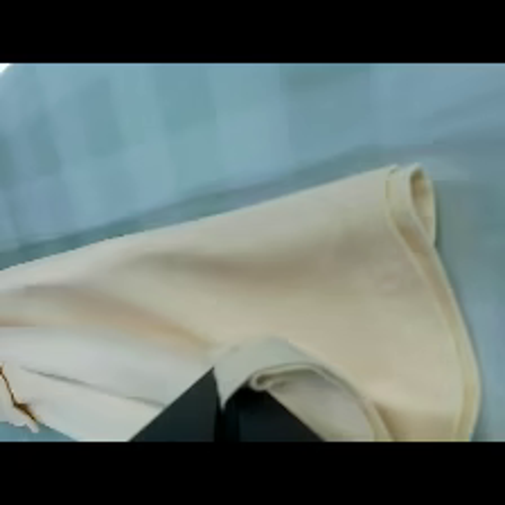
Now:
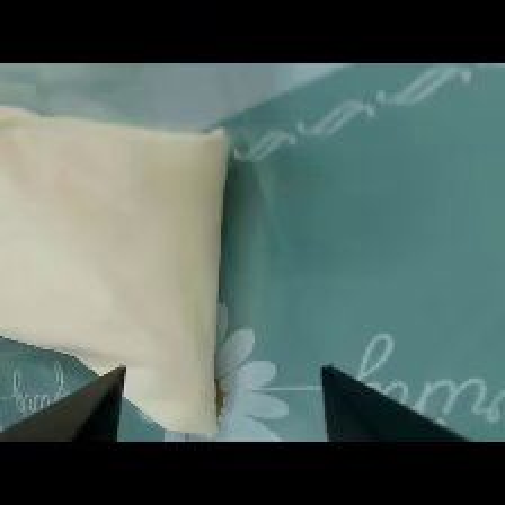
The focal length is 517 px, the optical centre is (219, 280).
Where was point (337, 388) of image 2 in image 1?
on the gripper
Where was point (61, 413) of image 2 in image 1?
on the gripper
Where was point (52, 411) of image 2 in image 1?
on the gripper
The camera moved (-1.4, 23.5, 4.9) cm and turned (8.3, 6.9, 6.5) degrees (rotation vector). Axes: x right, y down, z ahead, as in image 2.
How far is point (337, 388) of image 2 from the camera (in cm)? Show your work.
Same point in image 1: it moves with the camera, so can't triangulate
Estimated depth ≈ 17.6 cm
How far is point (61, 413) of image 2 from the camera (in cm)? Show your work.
Same point in image 1: it moves with the camera, so can't triangulate
Estimated depth ≈ 14.8 cm
